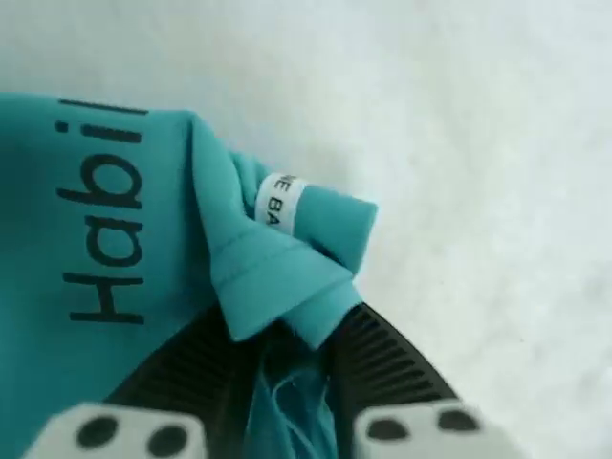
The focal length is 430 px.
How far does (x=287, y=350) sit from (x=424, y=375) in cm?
3.7

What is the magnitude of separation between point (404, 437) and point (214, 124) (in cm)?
7.8

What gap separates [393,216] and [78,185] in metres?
0.077

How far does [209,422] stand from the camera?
0.078 metres

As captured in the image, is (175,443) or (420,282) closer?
(175,443)

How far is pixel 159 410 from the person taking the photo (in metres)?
0.080

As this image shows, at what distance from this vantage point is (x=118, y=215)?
0.107 m

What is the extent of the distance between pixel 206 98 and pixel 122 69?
20mm

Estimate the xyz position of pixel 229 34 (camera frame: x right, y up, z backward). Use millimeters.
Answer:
(-19, 43, -96)

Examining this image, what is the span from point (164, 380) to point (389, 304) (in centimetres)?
6.2

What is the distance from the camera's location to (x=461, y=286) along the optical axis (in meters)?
0.117

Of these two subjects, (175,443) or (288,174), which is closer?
(175,443)

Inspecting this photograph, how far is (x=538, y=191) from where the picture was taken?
0.349ft

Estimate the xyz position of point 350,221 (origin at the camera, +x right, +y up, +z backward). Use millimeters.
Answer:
(8, 2, -98)

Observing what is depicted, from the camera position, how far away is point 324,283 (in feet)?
0.313

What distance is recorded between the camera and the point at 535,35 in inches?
3.68

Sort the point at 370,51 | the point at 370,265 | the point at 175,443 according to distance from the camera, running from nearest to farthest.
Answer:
the point at 175,443
the point at 370,51
the point at 370,265

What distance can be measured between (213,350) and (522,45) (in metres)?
0.096

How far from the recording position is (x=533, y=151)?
10.3 cm

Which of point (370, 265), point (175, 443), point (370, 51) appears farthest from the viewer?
point (370, 265)

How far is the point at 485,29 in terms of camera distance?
0.093m

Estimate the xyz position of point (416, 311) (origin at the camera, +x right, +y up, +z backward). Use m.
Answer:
(0.028, -0.023, -0.121)

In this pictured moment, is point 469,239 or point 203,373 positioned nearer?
point 203,373
